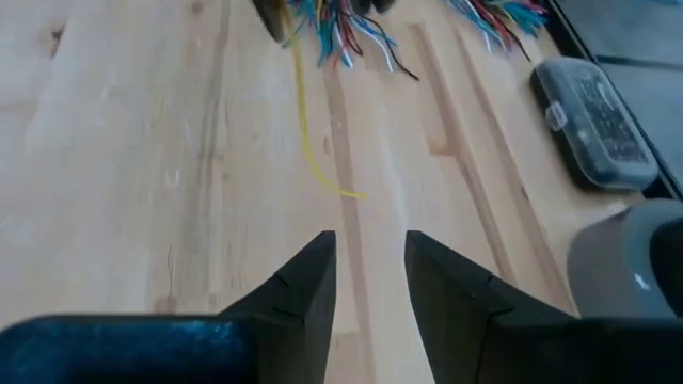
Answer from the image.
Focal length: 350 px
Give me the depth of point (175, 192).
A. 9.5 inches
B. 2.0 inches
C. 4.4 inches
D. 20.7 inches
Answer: A
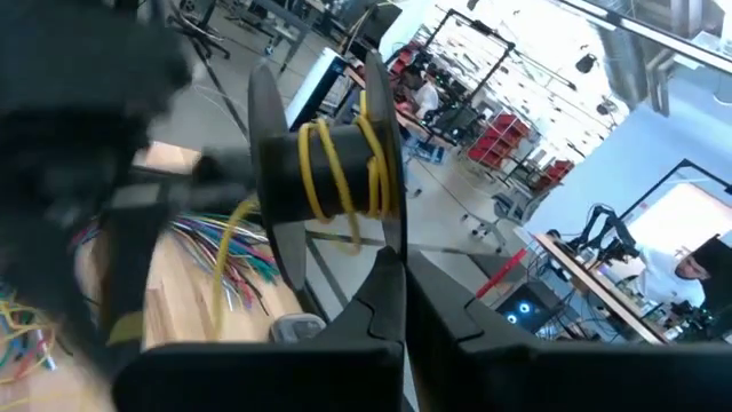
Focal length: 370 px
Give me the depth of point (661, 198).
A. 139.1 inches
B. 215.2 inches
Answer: A
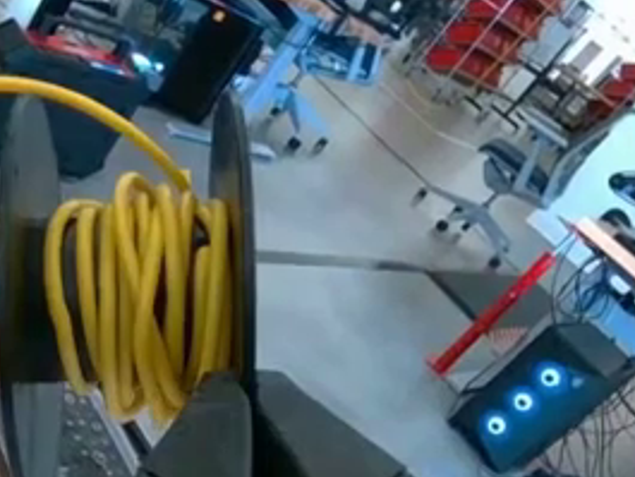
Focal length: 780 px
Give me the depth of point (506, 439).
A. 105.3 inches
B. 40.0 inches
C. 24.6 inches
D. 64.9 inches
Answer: A
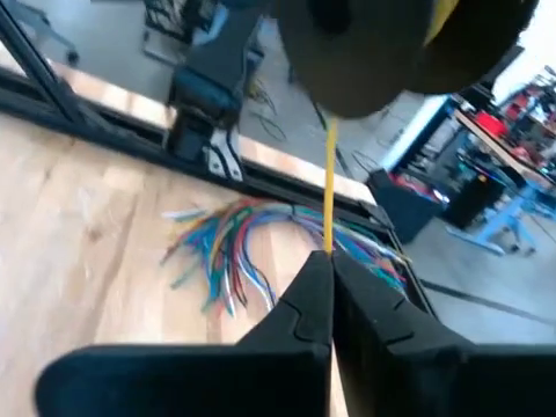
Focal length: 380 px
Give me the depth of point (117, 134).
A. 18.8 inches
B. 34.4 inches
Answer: A
